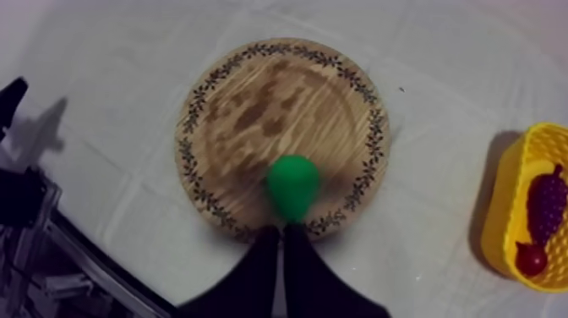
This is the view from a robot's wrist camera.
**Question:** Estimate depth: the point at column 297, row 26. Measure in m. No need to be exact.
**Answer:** Around 0.49 m.

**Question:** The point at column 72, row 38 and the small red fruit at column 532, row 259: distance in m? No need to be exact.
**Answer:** About 0.90 m, straight-line.

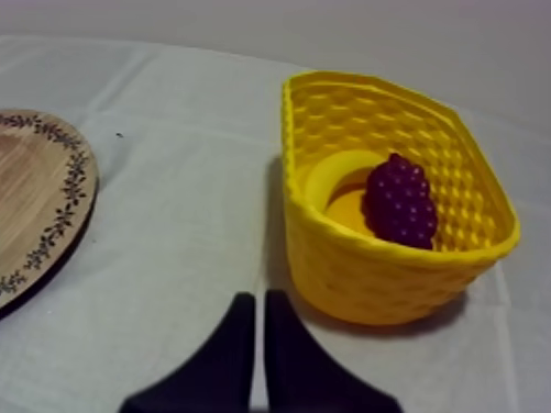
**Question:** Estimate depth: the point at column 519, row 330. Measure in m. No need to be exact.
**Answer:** Around 0.33 m.

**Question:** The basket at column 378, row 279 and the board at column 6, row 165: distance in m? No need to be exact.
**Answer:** About 0.37 m, straight-line.

